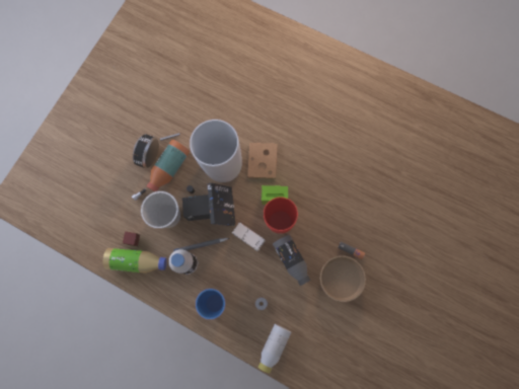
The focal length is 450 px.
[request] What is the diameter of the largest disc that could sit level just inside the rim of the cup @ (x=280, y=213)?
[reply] 0.075 m
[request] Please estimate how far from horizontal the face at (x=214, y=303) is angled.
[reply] 0 degrees
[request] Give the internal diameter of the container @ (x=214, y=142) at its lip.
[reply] 0.105 m
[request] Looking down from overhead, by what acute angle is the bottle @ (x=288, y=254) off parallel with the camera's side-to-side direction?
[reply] 62 degrees
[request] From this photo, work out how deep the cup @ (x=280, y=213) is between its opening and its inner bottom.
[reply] 0.118 m
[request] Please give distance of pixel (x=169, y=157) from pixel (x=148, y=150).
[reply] 0.055 m
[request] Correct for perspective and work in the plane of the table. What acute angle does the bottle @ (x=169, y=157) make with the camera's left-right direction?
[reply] 59 degrees
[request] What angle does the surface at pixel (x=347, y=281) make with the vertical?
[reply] 90 degrees
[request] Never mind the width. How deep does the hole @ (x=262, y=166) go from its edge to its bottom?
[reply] 0.006 m
